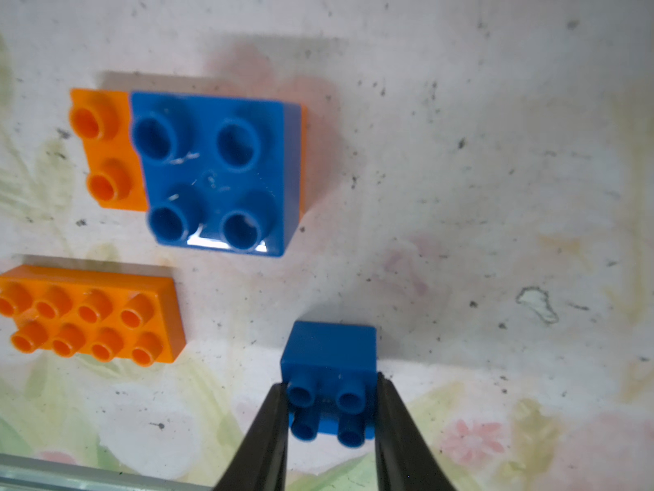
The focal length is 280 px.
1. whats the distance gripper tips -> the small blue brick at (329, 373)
14 millimetres
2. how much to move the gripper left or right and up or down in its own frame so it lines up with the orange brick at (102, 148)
left 65 millimetres and up 75 millimetres
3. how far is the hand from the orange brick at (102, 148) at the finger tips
101 millimetres
